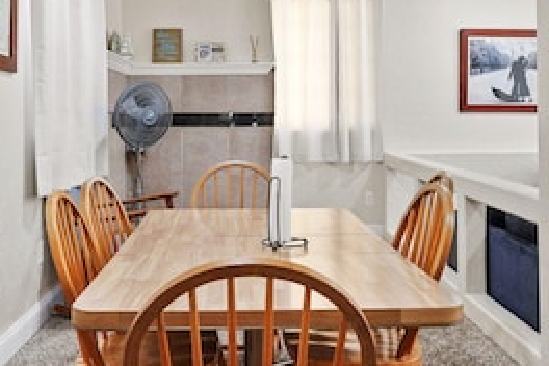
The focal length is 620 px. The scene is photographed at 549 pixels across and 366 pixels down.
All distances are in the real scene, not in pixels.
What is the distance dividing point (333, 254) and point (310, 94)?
3.22m

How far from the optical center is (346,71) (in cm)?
491

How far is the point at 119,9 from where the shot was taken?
487 centimetres

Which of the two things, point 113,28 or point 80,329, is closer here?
point 80,329

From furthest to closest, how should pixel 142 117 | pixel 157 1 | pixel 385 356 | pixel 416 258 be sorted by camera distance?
1. pixel 157 1
2. pixel 142 117
3. pixel 416 258
4. pixel 385 356

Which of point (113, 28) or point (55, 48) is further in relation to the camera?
point (113, 28)

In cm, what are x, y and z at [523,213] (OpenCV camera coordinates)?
(104, 12, 268)

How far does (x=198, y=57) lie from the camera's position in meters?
4.95

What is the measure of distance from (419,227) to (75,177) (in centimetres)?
196

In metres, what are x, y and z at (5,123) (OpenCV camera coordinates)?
(-1.17, -0.26, 2.66)

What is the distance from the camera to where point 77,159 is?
11.2 ft

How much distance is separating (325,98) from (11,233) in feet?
9.28

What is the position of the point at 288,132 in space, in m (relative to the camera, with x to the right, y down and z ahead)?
(0.10, -0.41, 4.93)

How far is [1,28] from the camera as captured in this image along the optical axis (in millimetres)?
2522

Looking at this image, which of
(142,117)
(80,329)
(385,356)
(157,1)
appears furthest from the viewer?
(157,1)

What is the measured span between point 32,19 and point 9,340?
148cm

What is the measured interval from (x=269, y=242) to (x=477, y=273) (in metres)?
1.84

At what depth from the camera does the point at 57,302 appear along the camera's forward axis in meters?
3.41

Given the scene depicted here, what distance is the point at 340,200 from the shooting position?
16.7ft

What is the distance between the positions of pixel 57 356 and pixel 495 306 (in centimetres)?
212

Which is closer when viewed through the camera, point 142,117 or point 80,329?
point 80,329

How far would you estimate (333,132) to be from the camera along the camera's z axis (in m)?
4.96

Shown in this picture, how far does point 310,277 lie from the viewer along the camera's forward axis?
104 centimetres
